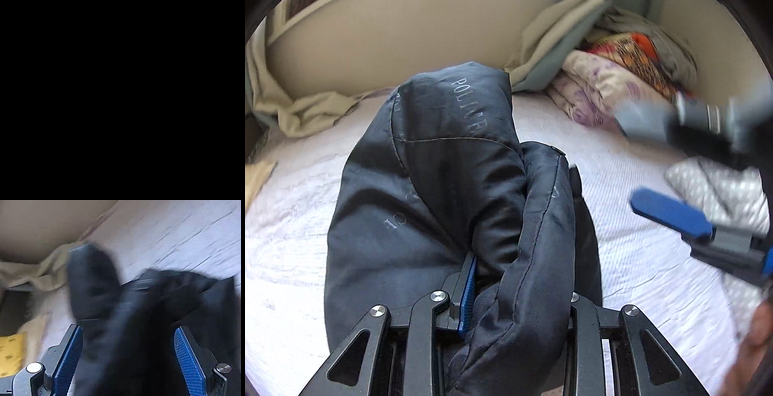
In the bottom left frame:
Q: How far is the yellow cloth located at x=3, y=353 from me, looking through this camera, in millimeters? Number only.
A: 896
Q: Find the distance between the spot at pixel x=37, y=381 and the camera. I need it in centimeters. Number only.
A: 7.3
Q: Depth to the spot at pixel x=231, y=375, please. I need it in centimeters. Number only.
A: 6.8
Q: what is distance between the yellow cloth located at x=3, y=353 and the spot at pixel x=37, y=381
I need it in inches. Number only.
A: 41.1
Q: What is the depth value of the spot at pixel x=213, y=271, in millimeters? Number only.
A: 300
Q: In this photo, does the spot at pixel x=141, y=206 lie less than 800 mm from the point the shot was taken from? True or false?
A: True
